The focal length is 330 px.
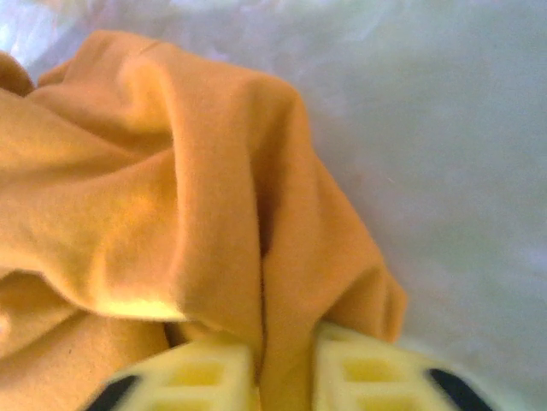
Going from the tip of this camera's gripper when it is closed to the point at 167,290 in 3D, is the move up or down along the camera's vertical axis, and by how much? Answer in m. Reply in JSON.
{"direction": "up", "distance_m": 0.017}

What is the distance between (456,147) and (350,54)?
0.04 metres

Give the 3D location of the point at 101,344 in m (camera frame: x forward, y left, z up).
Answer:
(0.101, 0.053, -0.042)

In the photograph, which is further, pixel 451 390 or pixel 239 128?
pixel 239 128

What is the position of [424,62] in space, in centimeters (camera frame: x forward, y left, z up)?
(9.3, -4.2, 4.0)

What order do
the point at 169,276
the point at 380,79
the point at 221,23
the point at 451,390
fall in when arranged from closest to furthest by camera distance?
the point at 451,390 → the point at 169,276 → the point at 380,79 → the point at 221,23

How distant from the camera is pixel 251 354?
74mm

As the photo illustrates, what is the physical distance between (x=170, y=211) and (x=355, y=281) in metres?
0.05

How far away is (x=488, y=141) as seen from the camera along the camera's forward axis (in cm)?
8.6

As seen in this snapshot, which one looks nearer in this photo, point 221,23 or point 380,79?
point 380,79

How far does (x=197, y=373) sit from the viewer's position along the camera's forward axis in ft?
0.23

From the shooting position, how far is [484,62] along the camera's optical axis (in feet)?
0.28

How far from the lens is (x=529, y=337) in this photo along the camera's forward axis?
0.08 meters

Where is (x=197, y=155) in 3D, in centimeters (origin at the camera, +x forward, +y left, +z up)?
(7.9, 1.9, 1.2)

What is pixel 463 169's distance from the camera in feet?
0.29

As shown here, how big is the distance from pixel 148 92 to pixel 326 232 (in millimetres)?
64

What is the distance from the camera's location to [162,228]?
88 mm

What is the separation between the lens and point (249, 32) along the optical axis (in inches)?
4.79

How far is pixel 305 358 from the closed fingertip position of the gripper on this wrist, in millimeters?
13

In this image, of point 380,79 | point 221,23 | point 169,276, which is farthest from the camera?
point 221,23

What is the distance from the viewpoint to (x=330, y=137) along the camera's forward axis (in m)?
0.11

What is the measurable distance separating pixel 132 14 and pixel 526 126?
0.530 ft

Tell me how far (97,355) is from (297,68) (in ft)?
0.36

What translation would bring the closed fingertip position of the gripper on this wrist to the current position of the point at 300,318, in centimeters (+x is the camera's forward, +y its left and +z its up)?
(-1.3, -0.4, 1.0)

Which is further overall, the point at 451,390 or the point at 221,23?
the point at 221,23

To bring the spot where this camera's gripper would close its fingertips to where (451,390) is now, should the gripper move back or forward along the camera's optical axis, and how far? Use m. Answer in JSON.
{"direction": "back", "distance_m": 0.035}

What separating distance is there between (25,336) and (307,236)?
3.79 inches
